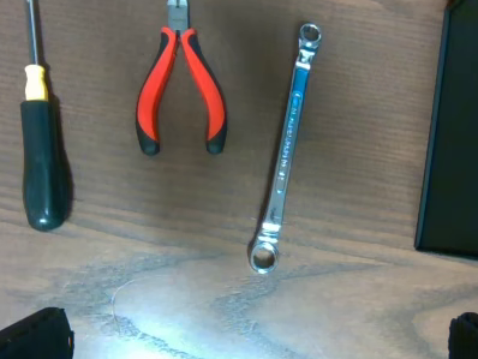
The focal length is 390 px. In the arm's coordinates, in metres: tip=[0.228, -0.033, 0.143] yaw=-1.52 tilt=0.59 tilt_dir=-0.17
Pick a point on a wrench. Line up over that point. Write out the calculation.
Wrench: pixel (263, 247)
Going straight down, the gripper lands at: (224, 274)
Gap right in the picture ≈ 0.023 m
Gap up in the picture ≈ 0.018 m
Picture right, in the arm's axes = (cos(yaw), sin(yaw)) = (cos(-1.52), sin(-1.52)) = (0.051, -0.999)
Picture up, in the arm's axes = (-sin(yaw), cos(yaw)) = (0.999, 0.051)
Move = gap right × picture right + gap up × picture up = 0.023 × (0.051, -0.999) + 0.018 × (0.999, 0.051) = (0.019, -0.022) m
New position = tip + move = (0.228, -0.033) + (0.019, -0.022) = (0.247, -0.055) m
Length of the move = √(0.019² + (-0.022)²) = 0.029 m
Already lined up (within 0.02 m)? 0.029 ≥ 0.02, so no
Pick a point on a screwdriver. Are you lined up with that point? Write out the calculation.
Screwdriver: pixel (47, 177)
Going straight down, the gripper lands at: (224, 274)
Gap right in the picture ≈ -0.103 m
Gap up in the picture ≈ 0.056 m
Picture right, in the arm's axes = (cos(yaw), sin(yaw)) = (cos(-1.52), sin(-1.52)) = (0.051, -0.999)
Picture up, in the arm's axes = (-sin(yaw), cos(yaw)) = (0.999, 0.051)
Move = gap right × picture right + gap up × picture up = -0.103 × (0.051, -0.999) + 0.056 × (0.999, 0.051) = (0.051, 0.106) m
New position = tip + move = (0.228, -0.033) + (0.051, 0.106) = (0.279, 0.073) m
Length of the move = √(0.051² + 0.106²) = 0.118 m
Lined up (within 0.02 m)? 0.118 ≥ 0.02, so no
